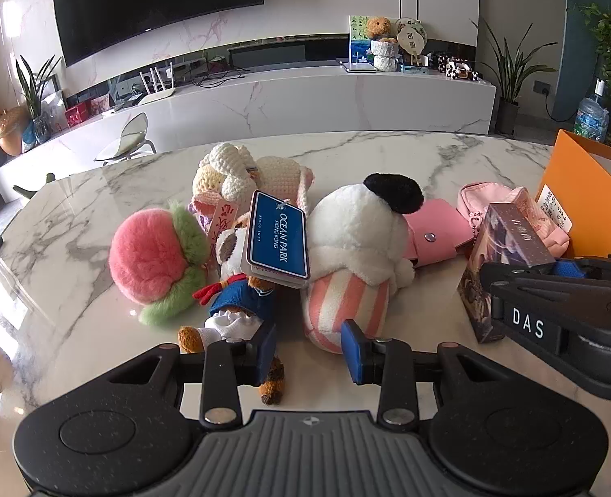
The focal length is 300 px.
Operator: Quick one: the cream crocheted toy at (244, 174) or the blue tag at (279, 239), which is farther out from the camera?
Robot: the cream crocheted toy
Operator: What is the distance between the camera and the small sailor doll at (244, 305)? Round it.
Robot: 0.18 m
Operator: Tell me how far into the scene the spot at pixel (314, 229) sits, measured from the camera. Round it.
Robot: 0.19 m
Operator: What's farther from the viewpoint: the spot at pixel (109, 184) or the spot at pixel (65, 128)?
Robot: the spot at pixel (65, 128)
Operator: Give me the depth of the spot at pixel (370, 347). Round it.
Robot: 0.11 m
Operator: Which would the camera see as farther away: the spot at pixel (284, 90) or the spot at pixel (194, 315)?
Robot: the spot at pixel (284, 90)
Operator: From the blue tag at (279, 239), how far is the spot at pixel (284, 90)? Round it.
Robot: 1.36 m
Operator: what is distance between the small sailor doll at (244, 305) and the cream crocheted toy at (244, 174)
Round it.
Robot: 0.14 m
